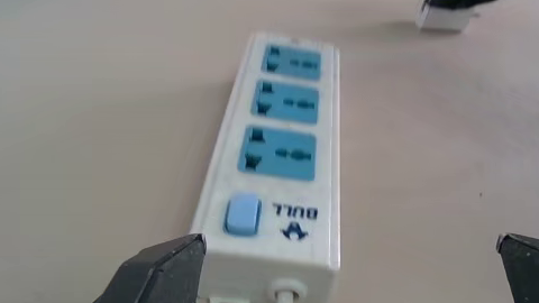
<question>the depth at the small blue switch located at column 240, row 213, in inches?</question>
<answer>Close to 6.4 inches.</answer>
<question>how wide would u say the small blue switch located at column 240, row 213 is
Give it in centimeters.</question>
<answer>Close to 1.2 centimeters.</answer>
